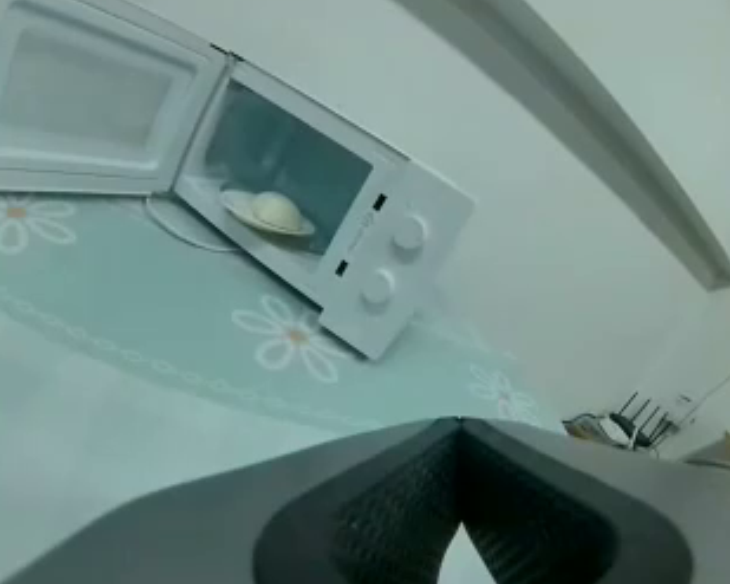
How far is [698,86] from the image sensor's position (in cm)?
76.3

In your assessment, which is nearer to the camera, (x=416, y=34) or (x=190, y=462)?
(x=190, y=462)

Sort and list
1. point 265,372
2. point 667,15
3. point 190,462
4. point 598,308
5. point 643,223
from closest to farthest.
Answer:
point 190,462 → point 265,372 → point 667,15 → point 643,223 → point 598,308

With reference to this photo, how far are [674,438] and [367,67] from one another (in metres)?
2.90

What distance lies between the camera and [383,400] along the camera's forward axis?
0.44 metres

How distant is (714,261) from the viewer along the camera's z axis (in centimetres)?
139.2

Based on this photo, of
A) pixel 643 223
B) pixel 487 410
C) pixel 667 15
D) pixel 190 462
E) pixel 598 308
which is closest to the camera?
pixel 190 462

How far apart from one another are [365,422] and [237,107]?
0.52 meters

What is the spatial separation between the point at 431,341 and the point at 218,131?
0.51m

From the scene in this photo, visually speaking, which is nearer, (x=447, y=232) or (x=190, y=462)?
(x=190, y=462)

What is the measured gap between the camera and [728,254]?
3.848 ft

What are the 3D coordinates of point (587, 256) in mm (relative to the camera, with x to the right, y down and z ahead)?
(861, -125, 1211)

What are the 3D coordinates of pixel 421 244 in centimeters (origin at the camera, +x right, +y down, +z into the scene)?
(6.4, -5.4, 40.3)

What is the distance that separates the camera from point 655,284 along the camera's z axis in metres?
1.39

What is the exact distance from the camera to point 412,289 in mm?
438

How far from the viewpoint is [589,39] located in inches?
26.57

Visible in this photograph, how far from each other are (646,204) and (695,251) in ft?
2.02

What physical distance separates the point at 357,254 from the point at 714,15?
1.53 m

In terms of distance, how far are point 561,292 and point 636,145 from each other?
63.9 cm

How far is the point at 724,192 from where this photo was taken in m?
0.99

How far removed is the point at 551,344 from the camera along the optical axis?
1409 millimetres

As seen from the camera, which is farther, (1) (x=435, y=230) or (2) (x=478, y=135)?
(2) (x=478, y=135)

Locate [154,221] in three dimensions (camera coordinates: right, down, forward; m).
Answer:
(-0.313, -0.095, 0.511)
